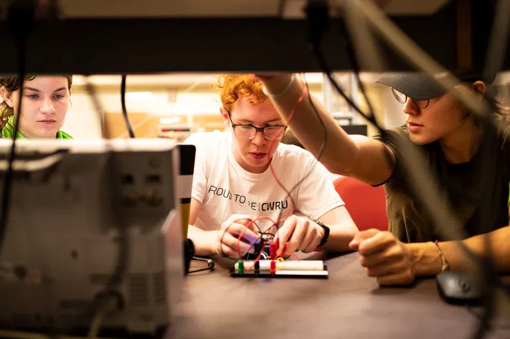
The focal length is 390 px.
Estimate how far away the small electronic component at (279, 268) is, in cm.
80.3
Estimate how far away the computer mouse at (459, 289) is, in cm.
61.5
